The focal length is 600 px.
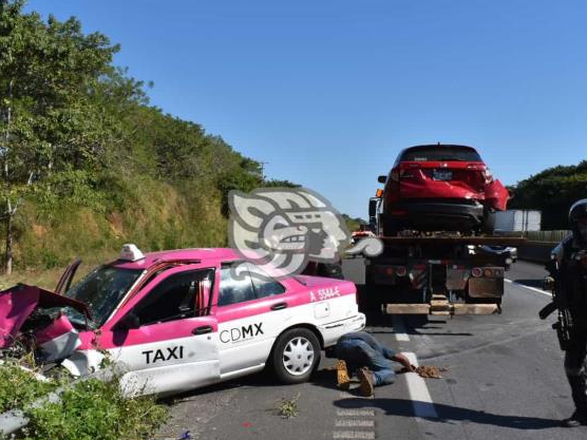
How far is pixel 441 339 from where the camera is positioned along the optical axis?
30.6ft

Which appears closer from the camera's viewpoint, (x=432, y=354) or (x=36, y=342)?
(x=36, y=342)

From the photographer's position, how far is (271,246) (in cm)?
1293

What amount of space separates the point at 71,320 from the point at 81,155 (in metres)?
13.5

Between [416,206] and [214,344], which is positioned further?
[416,206]

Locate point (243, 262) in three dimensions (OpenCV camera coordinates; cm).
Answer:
(-55, 46, 658)

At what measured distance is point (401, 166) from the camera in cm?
1026

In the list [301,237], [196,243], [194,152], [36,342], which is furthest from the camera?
[194,152]

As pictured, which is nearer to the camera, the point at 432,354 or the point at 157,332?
the point at 157,332

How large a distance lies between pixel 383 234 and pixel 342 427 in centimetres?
627

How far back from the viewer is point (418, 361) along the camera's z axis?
7711mm

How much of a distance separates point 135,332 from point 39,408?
5.22 feet

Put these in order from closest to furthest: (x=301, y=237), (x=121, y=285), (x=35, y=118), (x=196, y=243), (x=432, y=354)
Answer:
(x=121, y=285) < (x=432, y=354) < (x=301, y=237) < (x=35, y=118) < (x=196, y=243)

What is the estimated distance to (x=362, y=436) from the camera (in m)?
4.90

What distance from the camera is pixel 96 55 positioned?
1819cm

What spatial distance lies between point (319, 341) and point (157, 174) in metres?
32.5

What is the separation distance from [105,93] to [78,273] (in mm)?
18089

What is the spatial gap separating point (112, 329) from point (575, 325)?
13.2ft

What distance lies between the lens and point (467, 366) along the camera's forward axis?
292 inches

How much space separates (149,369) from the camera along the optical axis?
5403mm

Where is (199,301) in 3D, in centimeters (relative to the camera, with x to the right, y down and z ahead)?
(-94, 81, 597)

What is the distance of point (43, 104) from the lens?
58.4ft

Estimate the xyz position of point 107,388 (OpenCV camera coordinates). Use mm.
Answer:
(-1459, 1324, 4719)
